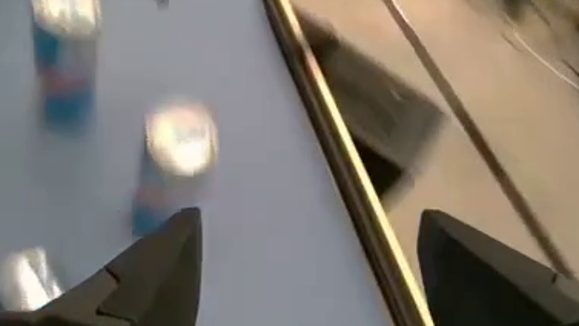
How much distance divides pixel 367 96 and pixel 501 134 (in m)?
1.300

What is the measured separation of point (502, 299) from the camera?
0.075 metres

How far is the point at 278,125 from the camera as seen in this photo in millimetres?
576

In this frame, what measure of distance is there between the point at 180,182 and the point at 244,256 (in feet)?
0.453

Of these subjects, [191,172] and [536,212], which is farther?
[536,212]

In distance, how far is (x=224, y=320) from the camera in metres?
0.424

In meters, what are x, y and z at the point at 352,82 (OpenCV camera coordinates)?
(0.134, -0.174, 1.059)

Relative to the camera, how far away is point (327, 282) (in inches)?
18.96

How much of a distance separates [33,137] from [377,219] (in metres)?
0.351

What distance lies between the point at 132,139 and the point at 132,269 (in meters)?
0.444

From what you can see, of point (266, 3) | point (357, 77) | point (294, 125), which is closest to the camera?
point (294, 125)

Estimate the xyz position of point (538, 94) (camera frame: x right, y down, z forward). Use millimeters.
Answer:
(1212, -335, 2422)

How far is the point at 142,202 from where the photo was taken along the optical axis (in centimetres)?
39.8

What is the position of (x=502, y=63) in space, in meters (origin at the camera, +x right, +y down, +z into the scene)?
(1.065, -0.496, 2.472)

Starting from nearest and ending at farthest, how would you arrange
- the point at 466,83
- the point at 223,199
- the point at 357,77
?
the point at 223,199
the point at 357,77
the point at 466,83

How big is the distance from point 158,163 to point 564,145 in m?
2.317

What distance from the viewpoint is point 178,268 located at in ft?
0.260

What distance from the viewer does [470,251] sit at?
0.084 metres

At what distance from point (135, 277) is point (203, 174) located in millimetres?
289

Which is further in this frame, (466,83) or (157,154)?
(466,83)

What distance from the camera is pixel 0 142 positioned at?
0.441 m

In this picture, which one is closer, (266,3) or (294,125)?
(294,125)

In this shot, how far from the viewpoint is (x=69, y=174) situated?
44.9 cm
